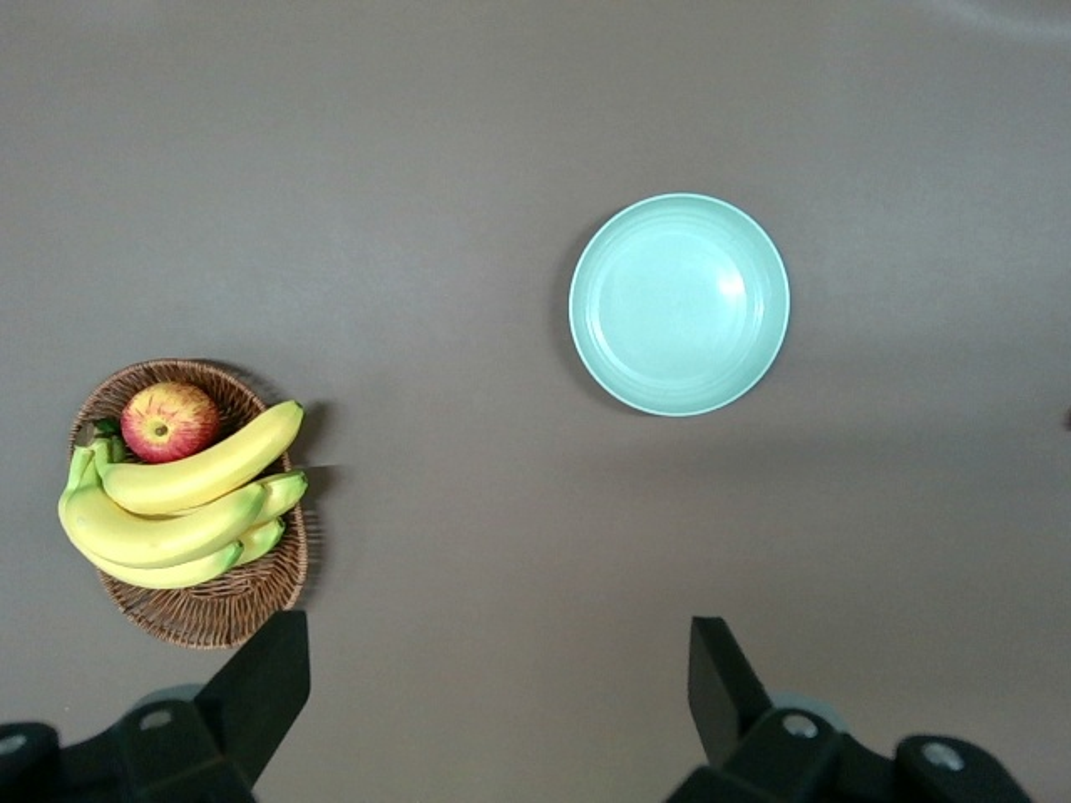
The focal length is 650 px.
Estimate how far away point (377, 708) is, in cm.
66.2
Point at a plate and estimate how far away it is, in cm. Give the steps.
Location: (678, 293)
Opposite edges: (679, 194), (679, 415)
Span in pixels = 415 - 194 = 221 px
Physical span ≈ 19.9 cm
Distance = focal length · physical span / span in pixels = 650 · 19.9 / 221 = 58.5 cm
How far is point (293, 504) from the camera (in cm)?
58.1
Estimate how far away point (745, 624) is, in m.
0.65
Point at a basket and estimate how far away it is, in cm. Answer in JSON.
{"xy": [213, 614], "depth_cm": 63.3}
